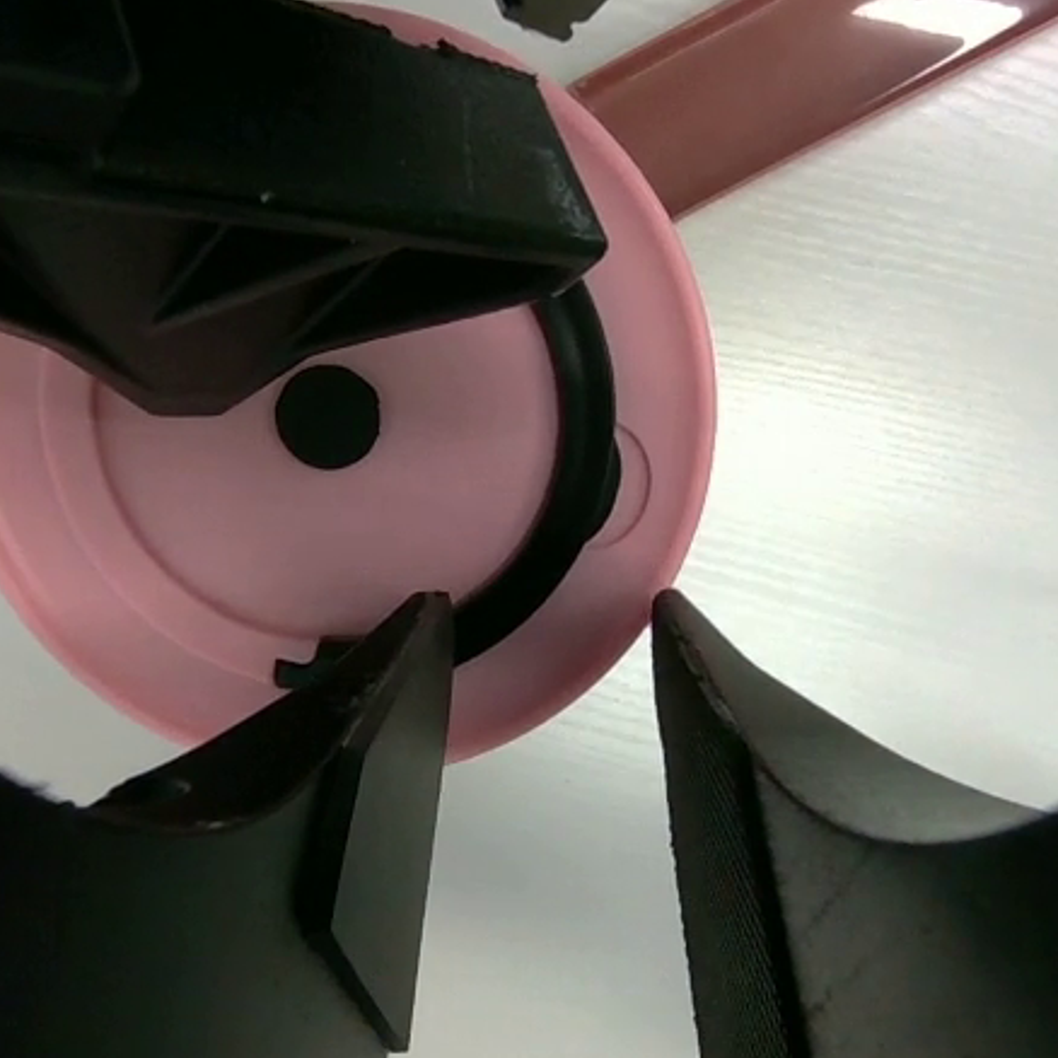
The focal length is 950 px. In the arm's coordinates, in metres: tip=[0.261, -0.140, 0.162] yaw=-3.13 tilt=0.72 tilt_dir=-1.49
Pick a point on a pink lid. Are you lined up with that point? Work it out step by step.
Pink lid: at (175, 554)
Spot straight below the gripper: (547, 605)
Offset right in the image ≈ -0.061 m
Offset up in the image ≈ 0.009 m
Image right, in the arm's axes = (cos(yaw), sin(yaw)) = (cos(-3.13), sin(-3.13)) = (-1.000, -0.012)
Image up, in the arm's axes = (-sin(yaw), cos(yaw)) = (0.012, -1.000)
Move = offset right · image right + offset up · image up = -0.061 · (-1.000, -0.012) + 0.009 · (0.012, -1.000) = (0.061, -0.008) m
Goal = tip + move = (0.261, -0.140) + (0.061, -0.008) = (0.322, -0.148) m
Distance to move = √(0.061² + (-0.008)²) = 0.062 m
Lined up (within 0.02 m)? 0.062 ≥ 0.02, so no
